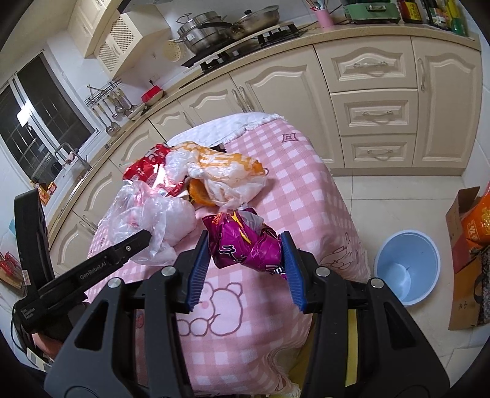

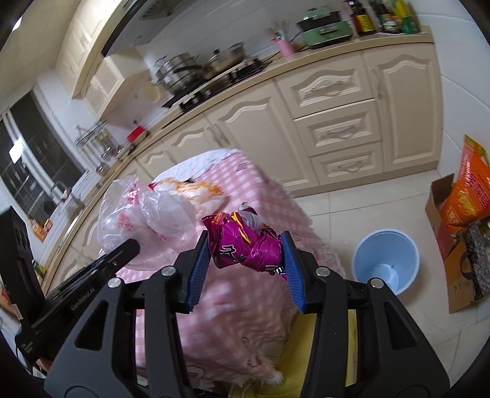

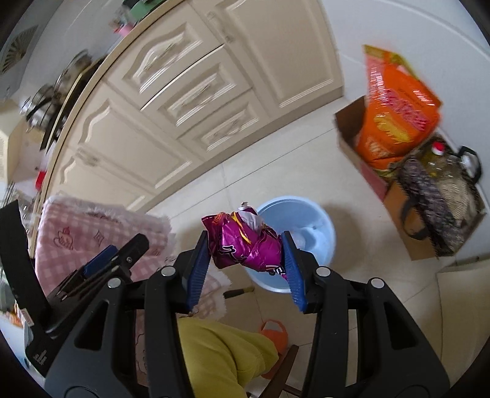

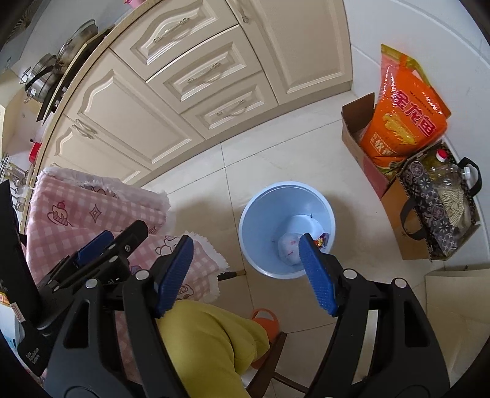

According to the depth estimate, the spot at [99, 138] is 27.7 in from the camera.
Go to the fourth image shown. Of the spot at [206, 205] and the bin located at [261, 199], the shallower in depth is the bin located at [261, 199].
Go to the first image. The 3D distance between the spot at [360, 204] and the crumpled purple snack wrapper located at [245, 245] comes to 37.4 in.
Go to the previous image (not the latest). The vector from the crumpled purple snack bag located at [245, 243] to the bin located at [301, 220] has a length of 21.0 in.
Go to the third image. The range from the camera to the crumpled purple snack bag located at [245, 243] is 4.3 in.
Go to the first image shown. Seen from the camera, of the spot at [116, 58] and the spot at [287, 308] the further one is the spot at [116, 58].
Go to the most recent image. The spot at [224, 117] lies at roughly 32.8 in from the camera.
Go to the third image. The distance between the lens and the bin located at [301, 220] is 23.8 in.
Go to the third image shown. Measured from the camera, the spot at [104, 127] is 24.1 in away.
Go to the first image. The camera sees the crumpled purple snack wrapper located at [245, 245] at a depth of 4.3 in.
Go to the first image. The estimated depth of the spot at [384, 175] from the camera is 34.0 in.
